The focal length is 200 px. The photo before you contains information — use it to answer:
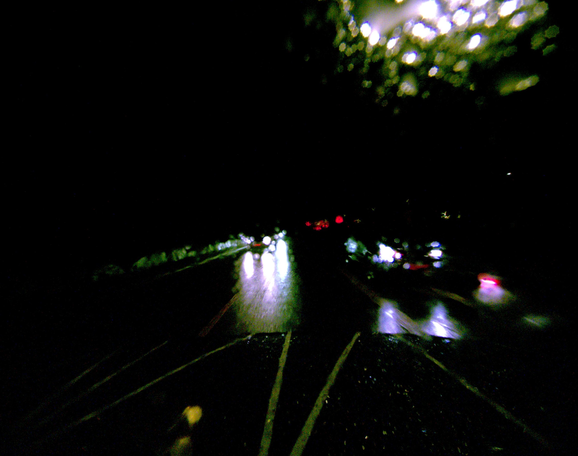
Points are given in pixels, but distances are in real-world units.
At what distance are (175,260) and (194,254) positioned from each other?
1.70 metres

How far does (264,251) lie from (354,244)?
901 cm

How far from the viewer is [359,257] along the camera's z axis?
6.65 metres

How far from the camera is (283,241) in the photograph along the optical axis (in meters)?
27.0

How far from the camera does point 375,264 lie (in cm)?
536

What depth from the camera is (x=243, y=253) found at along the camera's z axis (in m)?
14.8

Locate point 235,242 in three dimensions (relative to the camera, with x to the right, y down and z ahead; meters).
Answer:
(-5.21, 1.15, 19.36)

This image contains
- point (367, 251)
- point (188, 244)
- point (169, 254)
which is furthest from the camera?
point (188, 244)

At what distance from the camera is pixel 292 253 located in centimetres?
1386

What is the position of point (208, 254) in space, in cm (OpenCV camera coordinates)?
(-521, 157, 1298)

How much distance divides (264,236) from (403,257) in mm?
14400

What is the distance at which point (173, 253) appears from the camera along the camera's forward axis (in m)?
9.72

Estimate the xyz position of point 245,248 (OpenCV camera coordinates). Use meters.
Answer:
(-4.05, 1.66, 18.50)

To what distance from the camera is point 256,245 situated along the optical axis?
49.5ft

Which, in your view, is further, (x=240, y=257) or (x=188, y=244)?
(x=240, y=257)

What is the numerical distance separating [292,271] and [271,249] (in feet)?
26.2

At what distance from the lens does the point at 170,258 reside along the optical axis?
9.57 metres

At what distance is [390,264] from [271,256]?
834cm

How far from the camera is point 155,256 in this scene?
27.9ft

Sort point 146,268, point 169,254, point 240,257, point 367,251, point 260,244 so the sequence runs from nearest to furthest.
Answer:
1. point 367,251
2. point 146,268
3. point 169,254
4. point 240,257
5. point 260,244

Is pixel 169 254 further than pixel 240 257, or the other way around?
pixel 240 257

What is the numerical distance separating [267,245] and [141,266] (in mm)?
8588
